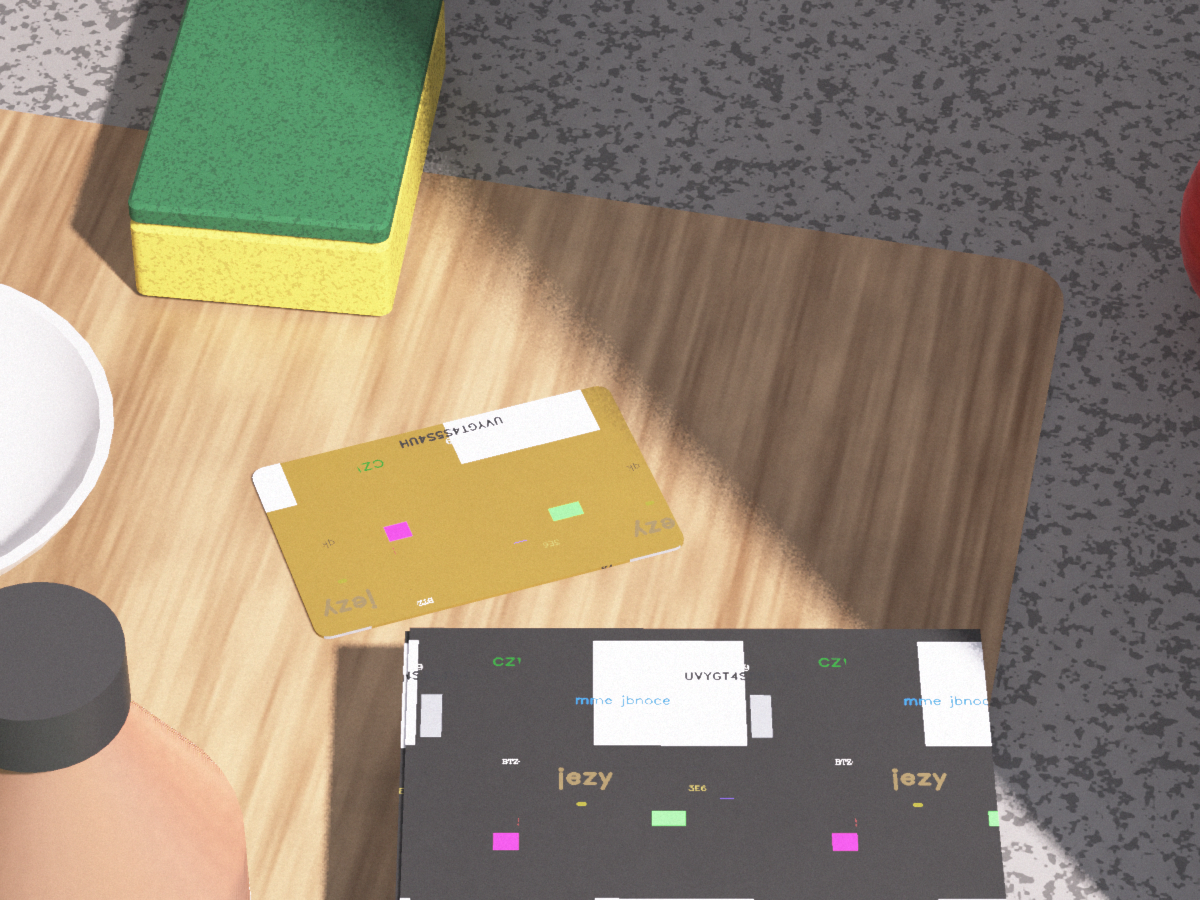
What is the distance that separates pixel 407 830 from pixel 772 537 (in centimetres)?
13.7

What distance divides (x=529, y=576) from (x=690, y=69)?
17.9 centimetres

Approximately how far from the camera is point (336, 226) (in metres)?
0.931

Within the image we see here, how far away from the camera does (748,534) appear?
90.5 centimetres

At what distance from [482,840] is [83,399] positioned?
16.3 cm

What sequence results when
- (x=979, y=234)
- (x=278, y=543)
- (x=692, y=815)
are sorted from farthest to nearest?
(x=979, y=234), (x=278, y=543), (x=692, y=815)

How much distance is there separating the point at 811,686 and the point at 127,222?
0.235 m

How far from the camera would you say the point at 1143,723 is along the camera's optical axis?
86.8 centimetres

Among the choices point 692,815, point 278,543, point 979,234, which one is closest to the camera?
point 692,815

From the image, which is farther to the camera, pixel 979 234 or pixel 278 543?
pixel 979 234

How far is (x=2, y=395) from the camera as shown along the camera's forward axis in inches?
36.30

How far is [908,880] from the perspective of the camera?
799 millimetres

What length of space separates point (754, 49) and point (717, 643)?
0.755ft

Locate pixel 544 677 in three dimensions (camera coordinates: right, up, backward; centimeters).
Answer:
(-1.1, -4.7, -83.5)

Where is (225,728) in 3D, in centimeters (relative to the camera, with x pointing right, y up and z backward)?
(-8.0, -6.0, -86.4)

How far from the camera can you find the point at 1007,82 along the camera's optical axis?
1.015 meters

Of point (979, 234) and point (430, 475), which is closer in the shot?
point (430, 475)

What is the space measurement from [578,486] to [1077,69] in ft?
0.637

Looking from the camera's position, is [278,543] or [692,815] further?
[278,543]

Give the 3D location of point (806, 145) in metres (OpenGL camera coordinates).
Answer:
(0.051, 0.075, -0.998)

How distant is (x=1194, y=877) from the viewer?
839 mm

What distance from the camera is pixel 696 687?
0.834 m

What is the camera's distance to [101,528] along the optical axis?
904 mm
